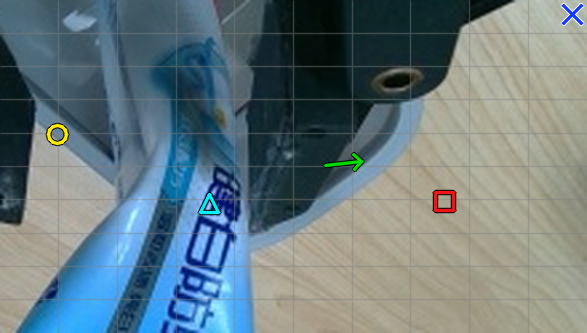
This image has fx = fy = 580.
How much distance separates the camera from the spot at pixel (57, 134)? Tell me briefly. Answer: It's 13.9 cm away.
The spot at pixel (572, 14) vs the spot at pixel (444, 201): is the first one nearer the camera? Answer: Yes
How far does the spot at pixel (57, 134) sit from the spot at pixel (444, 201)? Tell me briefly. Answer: Around 22.8 cm, point to point.
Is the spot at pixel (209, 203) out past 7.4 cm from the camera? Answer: Yes
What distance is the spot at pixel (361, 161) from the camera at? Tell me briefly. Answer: About 16.0 cm from the camera.
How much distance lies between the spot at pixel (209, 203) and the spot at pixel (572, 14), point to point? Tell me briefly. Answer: It's about 23.4 cm.
